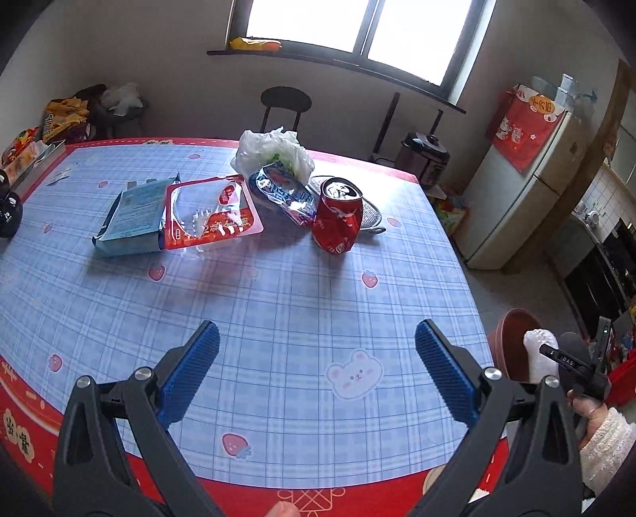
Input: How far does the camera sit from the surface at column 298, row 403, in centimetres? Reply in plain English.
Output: The camera sees the surface at column 298, row 403 at a depth of 21.9 centimetres.
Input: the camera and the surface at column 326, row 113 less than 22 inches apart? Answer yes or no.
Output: no
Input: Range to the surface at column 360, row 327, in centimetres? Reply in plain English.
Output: The range from the camera to the surface at column 360, row 327 is 29.4 centimetres.
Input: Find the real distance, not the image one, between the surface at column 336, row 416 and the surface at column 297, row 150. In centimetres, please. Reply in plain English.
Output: The 3D distance between the surface at column 336, row 416 and the surface at column 297, row 150 comes to 38.8 centimetres.
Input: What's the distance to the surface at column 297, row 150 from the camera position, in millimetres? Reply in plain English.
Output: Measured from the camera, the surface at column 297, row 150 is 385 millimetres away.
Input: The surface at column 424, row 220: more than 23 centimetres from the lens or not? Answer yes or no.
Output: yes
